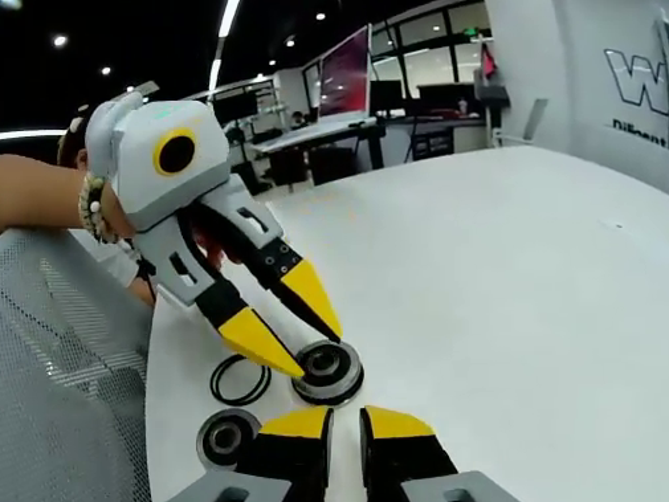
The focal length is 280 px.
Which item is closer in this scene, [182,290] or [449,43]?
[182,290]

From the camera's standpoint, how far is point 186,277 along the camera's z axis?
143 mm

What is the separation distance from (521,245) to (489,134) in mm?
2177

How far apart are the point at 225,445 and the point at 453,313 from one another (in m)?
0.176

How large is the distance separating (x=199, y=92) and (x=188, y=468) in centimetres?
523.8

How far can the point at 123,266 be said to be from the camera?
457 mm

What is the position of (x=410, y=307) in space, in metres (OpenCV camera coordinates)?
(0.058, 0.044, 0.208)

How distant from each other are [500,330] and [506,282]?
0.059 meters

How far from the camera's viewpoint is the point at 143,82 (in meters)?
2.885

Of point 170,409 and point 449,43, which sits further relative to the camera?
point 449,43

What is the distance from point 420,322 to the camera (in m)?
0.192

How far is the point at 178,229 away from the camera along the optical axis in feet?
0.506

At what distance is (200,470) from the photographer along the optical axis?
112 mm

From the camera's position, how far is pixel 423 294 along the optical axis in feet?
0.715

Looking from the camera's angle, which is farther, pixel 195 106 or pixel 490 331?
pixel 490 331

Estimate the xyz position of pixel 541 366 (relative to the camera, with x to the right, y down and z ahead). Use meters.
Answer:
(0.132, 0.072, 0.133)

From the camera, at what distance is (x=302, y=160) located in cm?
285.3
